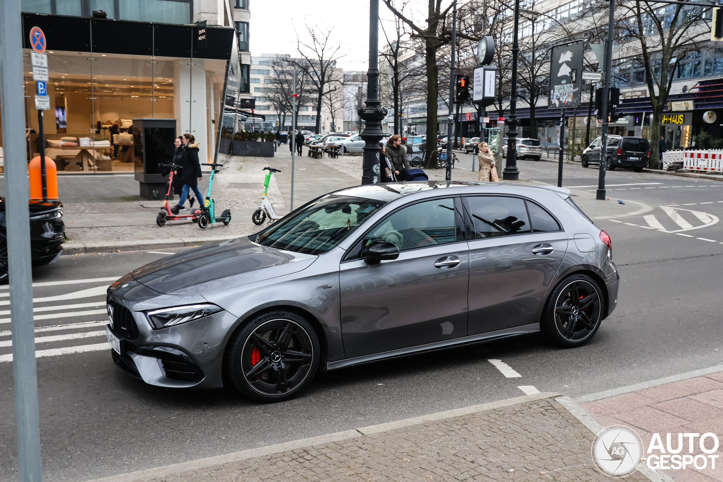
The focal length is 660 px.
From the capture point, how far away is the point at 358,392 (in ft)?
16.3

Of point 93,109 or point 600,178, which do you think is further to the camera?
point 93,109

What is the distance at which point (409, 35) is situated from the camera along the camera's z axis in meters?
31.1

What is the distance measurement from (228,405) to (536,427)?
213 centimetres

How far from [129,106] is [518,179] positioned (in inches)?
623

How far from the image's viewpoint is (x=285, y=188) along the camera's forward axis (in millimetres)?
21500

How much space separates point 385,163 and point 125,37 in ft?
47.4

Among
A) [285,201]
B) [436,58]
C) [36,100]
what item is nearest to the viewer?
[36,100]

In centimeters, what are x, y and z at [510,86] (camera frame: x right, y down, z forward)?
(1243, -1287, 5481)

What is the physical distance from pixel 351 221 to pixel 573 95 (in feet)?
50.4

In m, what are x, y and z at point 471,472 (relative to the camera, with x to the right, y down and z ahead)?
(0.57, 1.21, 3.44)

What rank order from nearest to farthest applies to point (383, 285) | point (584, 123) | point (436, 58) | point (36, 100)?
1. point (383, 285)
2. point (36, 100)
3. point (436, 58)
4. point (584, 123)

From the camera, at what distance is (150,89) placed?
25609 millimetres

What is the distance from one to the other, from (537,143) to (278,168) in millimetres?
24981

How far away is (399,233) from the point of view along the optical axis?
207 inches

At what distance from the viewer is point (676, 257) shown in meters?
10.8

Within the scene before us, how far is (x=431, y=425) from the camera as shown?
3977 millimetres

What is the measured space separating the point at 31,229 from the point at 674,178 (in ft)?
95.6

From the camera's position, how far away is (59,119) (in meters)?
24.9

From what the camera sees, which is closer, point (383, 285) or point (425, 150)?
point (383, 285)

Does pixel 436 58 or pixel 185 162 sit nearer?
pixel 185 162

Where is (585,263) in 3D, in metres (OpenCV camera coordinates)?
(2.01, 0.20, 5.92)

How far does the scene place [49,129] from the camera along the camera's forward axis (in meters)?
24.9
